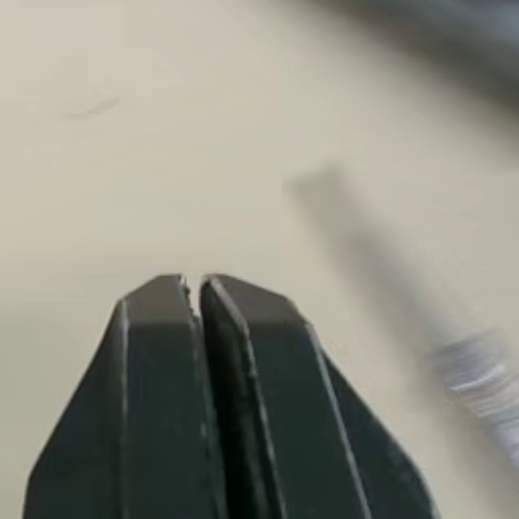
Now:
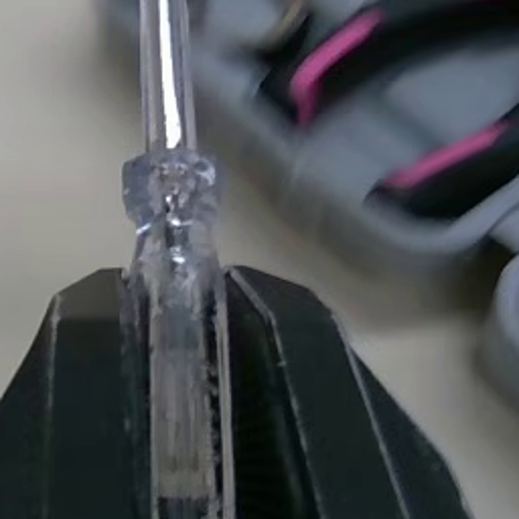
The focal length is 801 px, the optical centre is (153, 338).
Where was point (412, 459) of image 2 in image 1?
on the gripper
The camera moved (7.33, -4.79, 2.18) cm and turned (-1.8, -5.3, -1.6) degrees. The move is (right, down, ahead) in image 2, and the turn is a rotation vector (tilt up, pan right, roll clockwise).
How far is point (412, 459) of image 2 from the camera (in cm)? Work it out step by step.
Match in image 1: it moves with the camera, so can't triangulate
Depth by eye ≈ 6.3 cm
